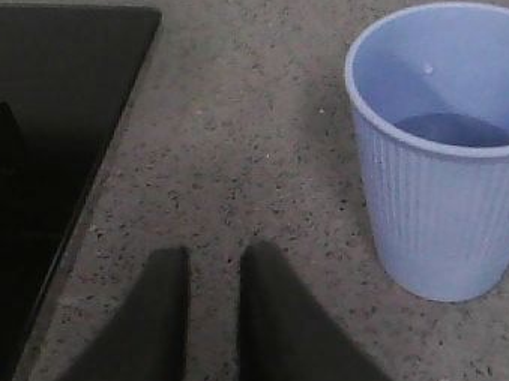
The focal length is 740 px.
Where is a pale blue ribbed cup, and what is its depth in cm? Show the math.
Position in the image: (472, 93)
Edge pixels: (380, 255), (505, 7)
Size in pixels = √((505 − 380)² + (255 − 7)²) = 278 px
Actual size ≈ 11.1 cm
Distance = focal length × actual size ÷ size in pixels = 740 × 11.1 ÷ 278 = 29.5 cm
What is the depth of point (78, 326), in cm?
32.5
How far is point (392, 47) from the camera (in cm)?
28.7
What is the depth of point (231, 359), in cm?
30.6
